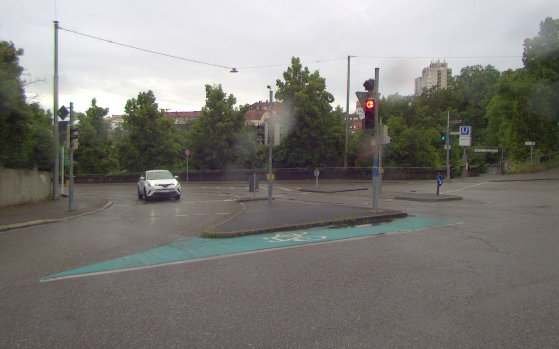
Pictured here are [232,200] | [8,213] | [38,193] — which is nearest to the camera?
[8,213]

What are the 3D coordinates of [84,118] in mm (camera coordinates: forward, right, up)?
(46127, -23228, 6395)

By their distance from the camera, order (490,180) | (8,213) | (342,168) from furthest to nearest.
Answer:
(342,168)
(490,180)
(8,213)

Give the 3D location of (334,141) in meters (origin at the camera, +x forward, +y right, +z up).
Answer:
(33.30, 4.46, 2.63)

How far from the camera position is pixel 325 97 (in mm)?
34903

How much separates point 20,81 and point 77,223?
8.98 m

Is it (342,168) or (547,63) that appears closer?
(342,168)

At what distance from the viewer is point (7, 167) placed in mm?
15377

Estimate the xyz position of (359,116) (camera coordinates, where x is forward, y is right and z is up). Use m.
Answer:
(11.89, 2.31, 1.63)

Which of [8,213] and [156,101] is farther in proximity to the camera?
[156,101]

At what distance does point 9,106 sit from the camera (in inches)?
569

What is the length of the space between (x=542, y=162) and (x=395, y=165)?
1092 cm

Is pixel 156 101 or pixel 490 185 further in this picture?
pixel 156 101

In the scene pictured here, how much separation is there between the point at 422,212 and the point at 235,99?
1246 inches

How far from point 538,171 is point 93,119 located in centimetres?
4503

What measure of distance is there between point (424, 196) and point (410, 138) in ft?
49.8

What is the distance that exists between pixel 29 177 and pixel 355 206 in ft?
47.2

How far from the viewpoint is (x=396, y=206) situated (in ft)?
40.0

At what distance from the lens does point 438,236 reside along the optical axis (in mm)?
8331

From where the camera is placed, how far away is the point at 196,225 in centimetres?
984

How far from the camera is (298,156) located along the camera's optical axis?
34754 mm

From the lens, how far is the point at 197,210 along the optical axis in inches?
521

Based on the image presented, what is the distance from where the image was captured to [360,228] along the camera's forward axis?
9.19m
